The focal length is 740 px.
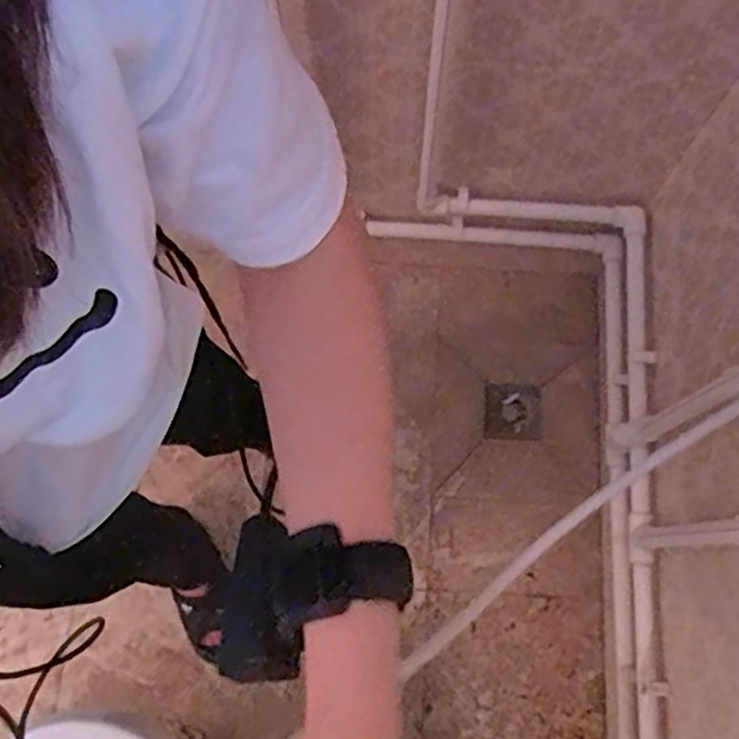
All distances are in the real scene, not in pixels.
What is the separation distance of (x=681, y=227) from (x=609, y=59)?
0.270 metres

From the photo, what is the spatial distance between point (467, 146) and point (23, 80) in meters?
0.904

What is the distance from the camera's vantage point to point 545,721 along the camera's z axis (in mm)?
1243

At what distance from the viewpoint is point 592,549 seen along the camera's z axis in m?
1.283

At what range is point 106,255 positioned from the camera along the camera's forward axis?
25.7 centimetres

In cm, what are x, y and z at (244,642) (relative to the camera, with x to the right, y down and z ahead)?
(-20.3, 44.4, 121.2)

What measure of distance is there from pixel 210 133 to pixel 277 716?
3.856 ft

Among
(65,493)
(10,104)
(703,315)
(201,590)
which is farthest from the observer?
(201,590)

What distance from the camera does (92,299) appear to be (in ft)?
0.927

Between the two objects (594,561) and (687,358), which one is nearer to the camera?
(687,358)

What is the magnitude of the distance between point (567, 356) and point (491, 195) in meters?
0.409

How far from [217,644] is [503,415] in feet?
2.158

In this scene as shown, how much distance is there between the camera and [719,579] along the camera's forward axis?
32.02 inches

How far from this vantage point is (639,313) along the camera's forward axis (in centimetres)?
112.6

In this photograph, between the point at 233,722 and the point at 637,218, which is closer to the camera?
the point at 637,218

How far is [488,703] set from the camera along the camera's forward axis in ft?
4.126

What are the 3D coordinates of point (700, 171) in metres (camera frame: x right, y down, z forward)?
(0.437, -0.262, 0.969)

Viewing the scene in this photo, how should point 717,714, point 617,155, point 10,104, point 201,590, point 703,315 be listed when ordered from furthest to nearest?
1. point 201,590
2. point 617,155
3. point 703,315
4. point 717,714
5. point 10,104

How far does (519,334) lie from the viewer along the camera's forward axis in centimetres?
145.8

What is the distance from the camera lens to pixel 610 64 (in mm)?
878

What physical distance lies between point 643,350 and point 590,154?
0.295m

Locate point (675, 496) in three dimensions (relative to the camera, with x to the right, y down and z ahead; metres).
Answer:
(0.399, 0.166, 0.955)

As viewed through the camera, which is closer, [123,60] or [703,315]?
[123,60]
